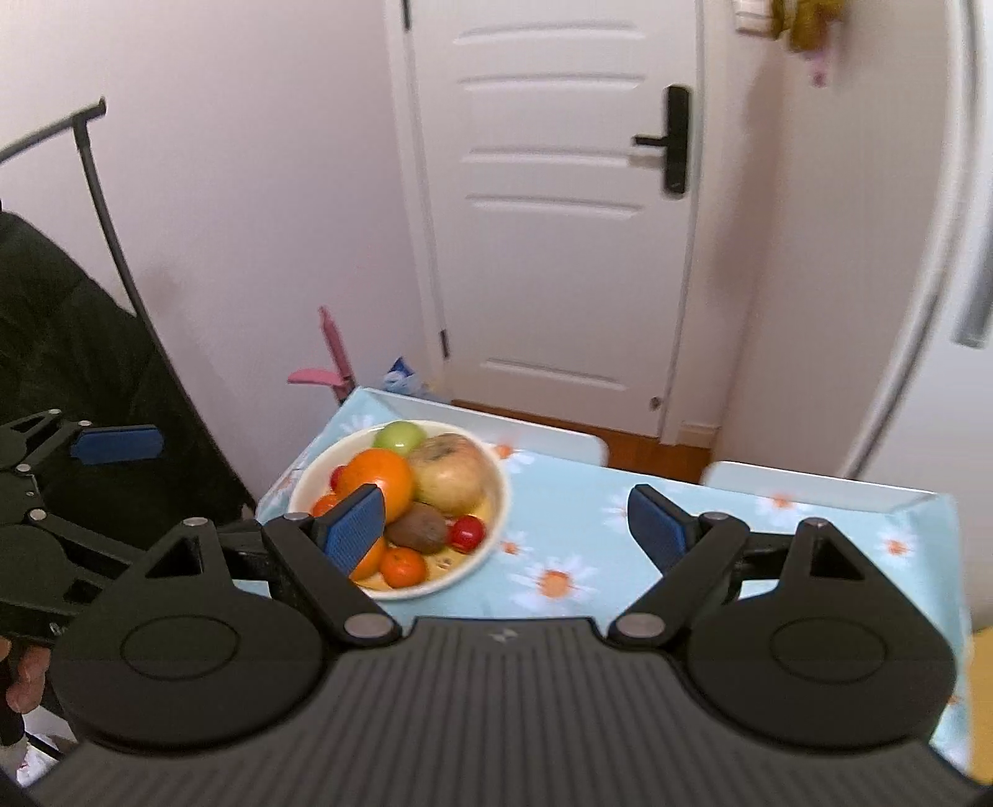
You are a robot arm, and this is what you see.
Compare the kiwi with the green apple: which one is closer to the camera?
the kiwi
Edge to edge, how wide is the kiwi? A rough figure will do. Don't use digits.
forty millimetres
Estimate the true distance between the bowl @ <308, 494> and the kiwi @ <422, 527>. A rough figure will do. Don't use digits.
one hundred thirty-seven millimetres
